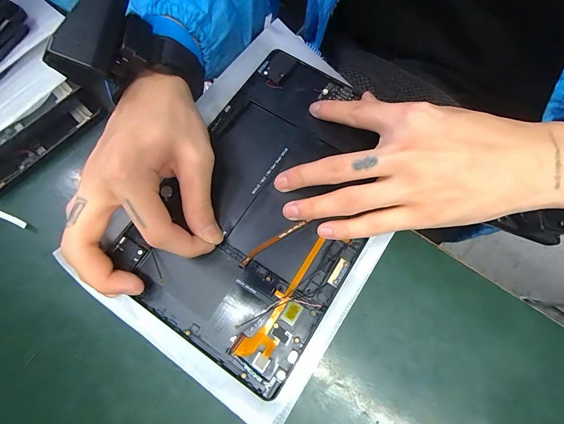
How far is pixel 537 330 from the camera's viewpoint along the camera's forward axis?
0.668 feet

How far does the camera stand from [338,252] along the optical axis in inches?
8.75

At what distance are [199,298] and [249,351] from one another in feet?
0.16

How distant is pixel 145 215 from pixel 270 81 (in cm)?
16.0

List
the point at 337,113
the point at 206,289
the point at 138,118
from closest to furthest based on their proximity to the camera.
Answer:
1. the point at 138,118
2. the point at 206,289
3. the point at 337,113

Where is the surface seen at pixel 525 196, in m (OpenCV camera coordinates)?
(0.147, -0.009, 0.185)

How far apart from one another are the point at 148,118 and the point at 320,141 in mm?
129

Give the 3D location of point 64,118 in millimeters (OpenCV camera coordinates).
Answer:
(-184, -79, 259)

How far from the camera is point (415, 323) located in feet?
0.69

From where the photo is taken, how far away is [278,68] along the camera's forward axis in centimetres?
26.8

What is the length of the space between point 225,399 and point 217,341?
34 mm

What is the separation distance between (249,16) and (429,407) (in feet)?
1.12

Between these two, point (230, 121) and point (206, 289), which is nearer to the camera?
point (206, 289)

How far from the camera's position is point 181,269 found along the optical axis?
0.723 feet

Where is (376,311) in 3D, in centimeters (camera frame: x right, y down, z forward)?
(6.6, 7.0, 21.4)

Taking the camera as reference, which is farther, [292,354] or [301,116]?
[301,116]

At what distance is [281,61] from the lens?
0.27 metres

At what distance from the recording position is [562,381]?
19.5 centimetres

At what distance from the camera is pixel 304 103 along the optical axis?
0.26m

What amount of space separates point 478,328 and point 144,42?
291 millimetres

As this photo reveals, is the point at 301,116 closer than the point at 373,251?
No

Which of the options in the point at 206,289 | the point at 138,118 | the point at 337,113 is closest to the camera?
the point at 138,118

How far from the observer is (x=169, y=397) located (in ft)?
0.65
